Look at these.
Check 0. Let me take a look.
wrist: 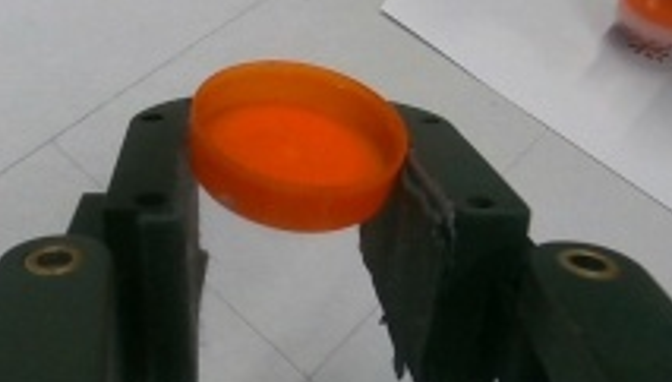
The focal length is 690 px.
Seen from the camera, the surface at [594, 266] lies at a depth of 3.2 in.
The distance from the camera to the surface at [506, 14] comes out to 8.9 in.
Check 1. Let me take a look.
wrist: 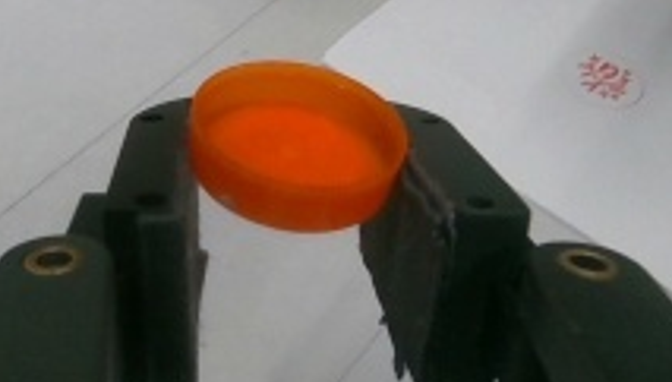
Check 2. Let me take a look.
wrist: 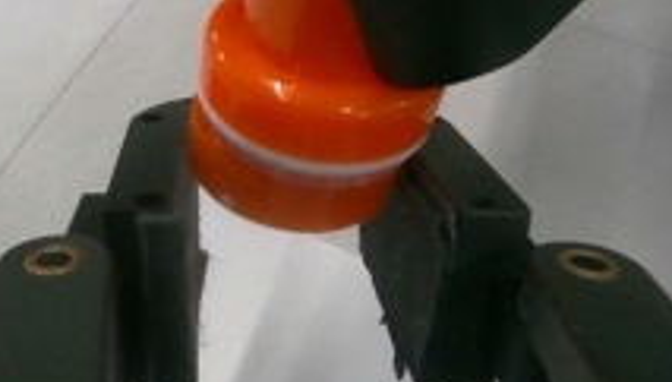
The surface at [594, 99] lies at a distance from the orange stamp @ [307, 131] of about 5.1 in.
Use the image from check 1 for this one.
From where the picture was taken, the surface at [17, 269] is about 2.7 in away.
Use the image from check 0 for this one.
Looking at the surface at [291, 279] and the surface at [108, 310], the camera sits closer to the surface at [108, 310].
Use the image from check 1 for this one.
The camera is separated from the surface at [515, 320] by 3.1 in.
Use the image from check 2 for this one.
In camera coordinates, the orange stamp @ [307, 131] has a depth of 3.1 in.
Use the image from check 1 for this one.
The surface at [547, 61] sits 8.6 in from the camera.
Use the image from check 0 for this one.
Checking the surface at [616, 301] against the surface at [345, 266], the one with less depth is the surface at [616, 301].
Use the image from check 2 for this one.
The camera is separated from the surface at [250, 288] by 5.7 in.
